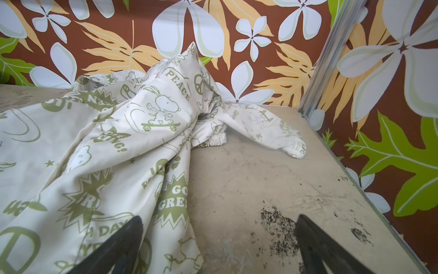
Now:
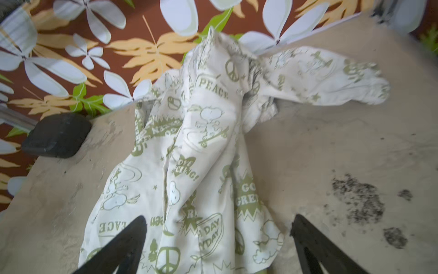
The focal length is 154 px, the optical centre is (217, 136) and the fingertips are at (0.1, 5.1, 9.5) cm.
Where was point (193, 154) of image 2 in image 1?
[129, 132]
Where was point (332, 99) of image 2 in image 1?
[269, 141]
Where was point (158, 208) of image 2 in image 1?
[36, 189]
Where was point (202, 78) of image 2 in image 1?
[170, 70]
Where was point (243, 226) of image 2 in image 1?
[158, 233]
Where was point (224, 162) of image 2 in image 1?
[163, 155]
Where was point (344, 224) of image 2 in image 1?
[266, 255]
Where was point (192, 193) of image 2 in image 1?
[108, 168]
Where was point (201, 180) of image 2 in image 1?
[127, 157]
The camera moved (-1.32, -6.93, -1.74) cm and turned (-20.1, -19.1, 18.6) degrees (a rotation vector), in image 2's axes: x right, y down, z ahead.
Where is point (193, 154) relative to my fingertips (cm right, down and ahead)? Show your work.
In image 1: (129, 132)
Lens distortion: small
With the camera's turn undone = (129, 132) rotated by (20.1, 19.1, -18.6) degrees = (180, 99)
Shift in y = 99 - 154 = -55 px
Pixels from centre = 99 - 136 = -37 px
Depth = (focal length * move down - pixels from centre * move ahead) / shift = (154 * (-6.93) - (-37) * (-1.74)) / (-55) = (-1067.22 - 64.38) / (-55) = -1131.6 / (-55) = 20.6 cm
Right of the camera: about -3.2 cm
Down from the camera: about 2.2 cm
Offset = (right, down, depth) - fingertips = (-3.2, 2.2, 20.6) - (0.1, 5.1, 9.5) = (-3.3, -2.9, 11.1) cm
Between the fingers? no
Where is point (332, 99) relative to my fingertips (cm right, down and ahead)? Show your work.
In image 1: (269, 141)
Lens distortion: small, but non-square pixels can throw off triangulation
Estimated depth: about 23.1 cm
Right of the camera: about 17.2 cm
Down from the camera: about -5.2 cm
Offset = (right, down, depth) - fingertips = (17.2, -5.2, 23.1) - (0.1, 5.1, 9.5) = (17.1, -10.3, 13.6) cm
Between the fingers? no
